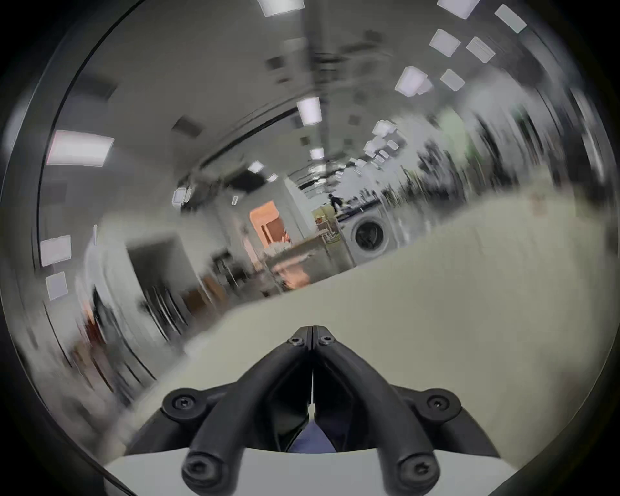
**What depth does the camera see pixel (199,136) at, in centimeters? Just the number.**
465.2

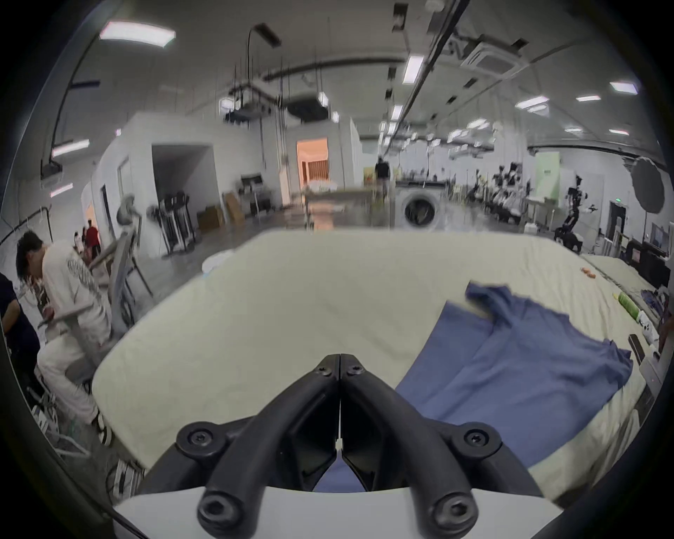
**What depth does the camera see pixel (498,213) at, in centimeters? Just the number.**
371.6

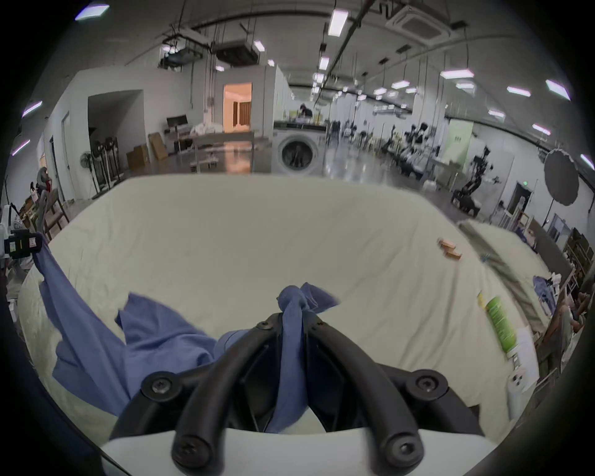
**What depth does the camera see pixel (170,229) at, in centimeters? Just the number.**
43.3

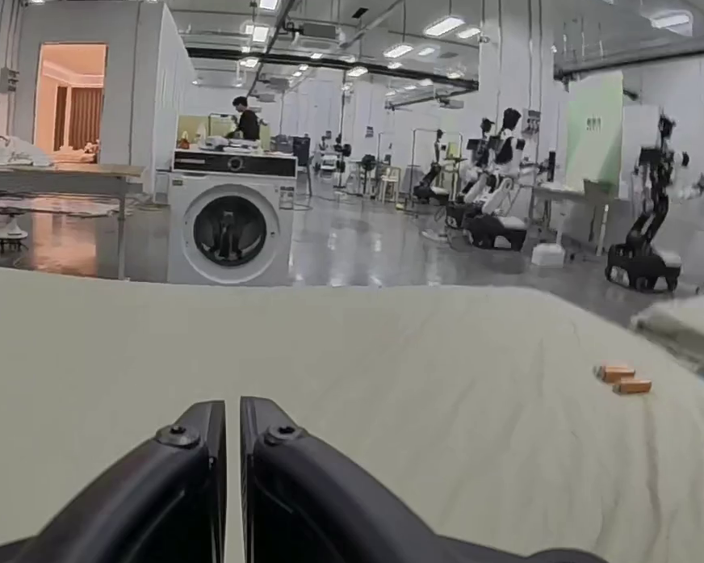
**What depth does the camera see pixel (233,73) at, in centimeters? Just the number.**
748.8

